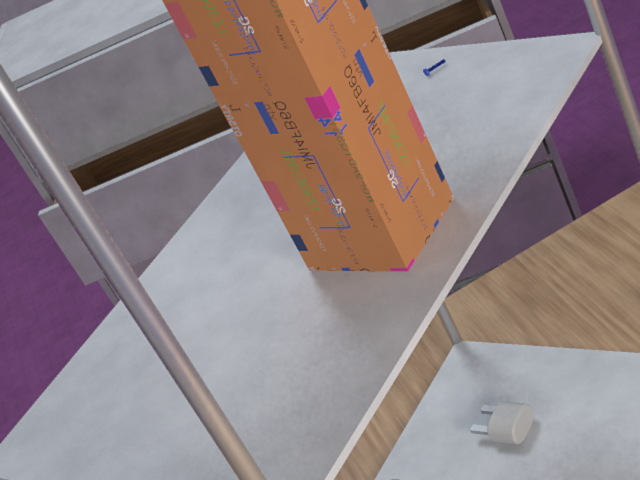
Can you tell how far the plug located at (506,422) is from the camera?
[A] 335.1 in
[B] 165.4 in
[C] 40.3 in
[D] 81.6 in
C
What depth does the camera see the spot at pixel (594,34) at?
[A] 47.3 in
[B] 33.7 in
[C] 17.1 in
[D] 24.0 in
B
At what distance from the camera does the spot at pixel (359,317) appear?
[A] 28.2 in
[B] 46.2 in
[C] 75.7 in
A
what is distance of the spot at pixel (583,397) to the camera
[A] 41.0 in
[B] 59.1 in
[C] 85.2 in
A
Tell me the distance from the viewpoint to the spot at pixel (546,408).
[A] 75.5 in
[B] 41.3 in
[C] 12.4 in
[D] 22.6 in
B
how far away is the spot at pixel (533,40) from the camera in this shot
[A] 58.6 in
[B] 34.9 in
B
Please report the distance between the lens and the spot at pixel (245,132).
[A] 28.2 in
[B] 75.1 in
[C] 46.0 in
A
